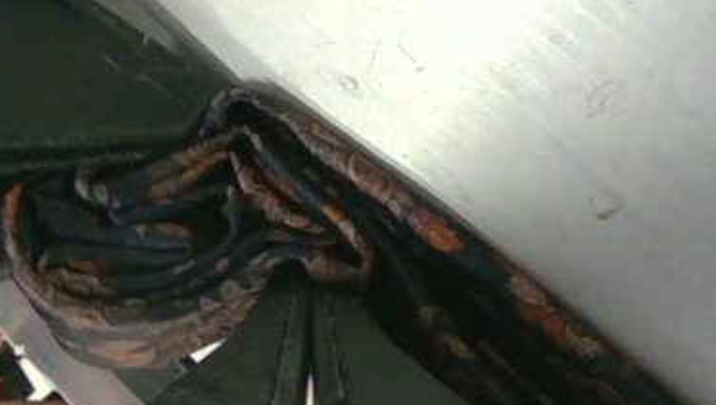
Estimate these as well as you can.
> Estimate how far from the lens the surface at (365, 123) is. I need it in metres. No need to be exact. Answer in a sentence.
The surface at (365, 123) appears at a camera distance of 0.12 metres.
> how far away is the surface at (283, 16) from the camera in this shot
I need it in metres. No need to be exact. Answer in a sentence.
Seen from the camera, the surface at (283, 16) lies at a depth of 0.11 metres.
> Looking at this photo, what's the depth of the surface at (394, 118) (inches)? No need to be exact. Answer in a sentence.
In camera coordinates, the surface at (394, 118) has a depth of 4 inches.
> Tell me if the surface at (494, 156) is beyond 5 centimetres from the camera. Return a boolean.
true
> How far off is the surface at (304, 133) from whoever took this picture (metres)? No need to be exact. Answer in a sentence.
The surface at (304, 133) appears at a camera distance of 0.13 metres.
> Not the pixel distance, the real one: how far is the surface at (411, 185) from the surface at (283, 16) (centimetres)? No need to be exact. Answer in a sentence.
The 3D distance between the surface at (411, 185) and the surface at (283, 16) comes to 3 centimetres.
